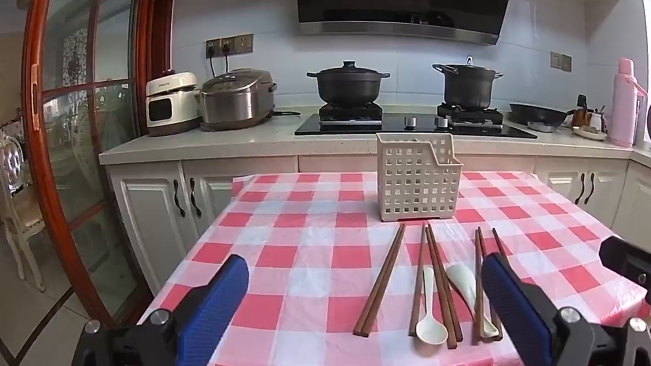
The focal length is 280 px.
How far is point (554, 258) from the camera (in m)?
0.371
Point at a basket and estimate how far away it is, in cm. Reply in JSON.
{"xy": [418, 171], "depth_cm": 48.3}
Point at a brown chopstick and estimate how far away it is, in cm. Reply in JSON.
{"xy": [367, 317], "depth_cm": 28.8}
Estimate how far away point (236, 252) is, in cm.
40.8
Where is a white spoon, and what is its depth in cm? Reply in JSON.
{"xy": [431, 330], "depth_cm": 26.4}
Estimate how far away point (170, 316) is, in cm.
6.3
